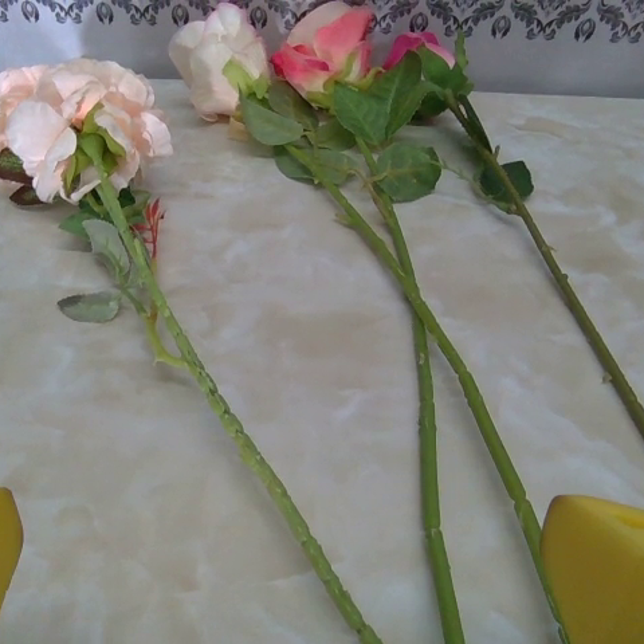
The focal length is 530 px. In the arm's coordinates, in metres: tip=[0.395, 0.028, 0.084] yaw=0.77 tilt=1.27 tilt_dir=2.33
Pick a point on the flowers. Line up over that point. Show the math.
Flowers: pixel (318, 47)
Going straight down, the gripper lands at: (272, 643)
Offset right in the image ≈ 0.024 m
Offset up in the image ≈ 0.333 m
Image right, in the arm's axes = (cos(yaw), sin(yaw)) = (cos(0.77), sin(0.77)) = (0.718, 0.696)
Image up, in the arm's axes = (-sin(yaw), cos(yaw)) = (-0.696, 0.718)
Move = offset right × image right + offset up × image up = 0.024 × (0.718, 0.696) + 0.333 × (-0.696, 0.718) = (-0.215, 0.256) m
Goal = tip + move = (0.395, 0.028) + (-0.215, 0.256) = (0.180, 0.284) m
Distance to move = √((-0.215)² + 0.256²) = 0.334 m
Lined up before the move (within 0.02 m)? 0.334 ≥ 0.02, so no
